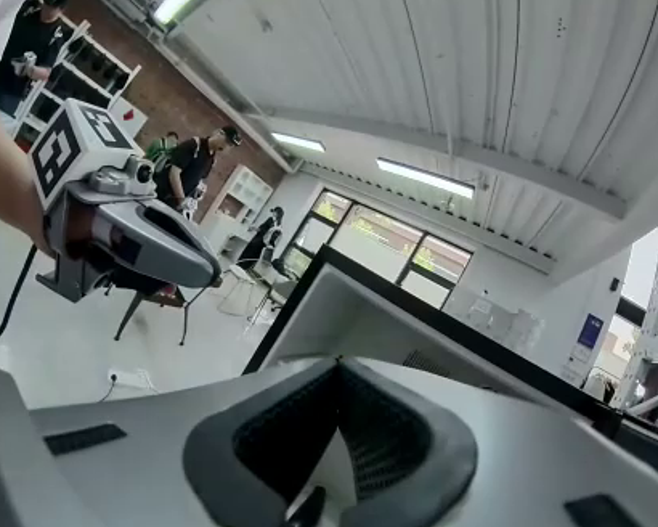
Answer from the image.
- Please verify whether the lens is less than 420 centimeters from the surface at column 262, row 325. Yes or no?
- Yes.
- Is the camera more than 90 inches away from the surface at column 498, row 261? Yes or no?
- Yes.
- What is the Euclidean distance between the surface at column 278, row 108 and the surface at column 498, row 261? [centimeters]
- ~440.9 centimeters.
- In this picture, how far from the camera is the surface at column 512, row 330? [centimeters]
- ~289.2 centimeters.
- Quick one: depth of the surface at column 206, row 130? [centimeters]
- ~401.6 centimeters.
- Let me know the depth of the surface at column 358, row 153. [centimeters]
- ~354.9 centimeters.
